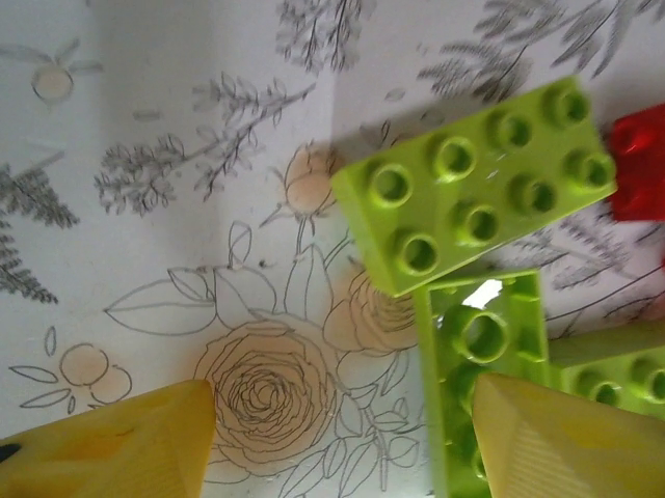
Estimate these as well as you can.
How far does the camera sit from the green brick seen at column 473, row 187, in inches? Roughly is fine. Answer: 4 in
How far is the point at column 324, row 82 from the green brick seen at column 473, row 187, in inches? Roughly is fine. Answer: 2 in
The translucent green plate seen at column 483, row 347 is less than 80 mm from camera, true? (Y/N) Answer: N
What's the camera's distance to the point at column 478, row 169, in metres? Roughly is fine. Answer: 0.09 m
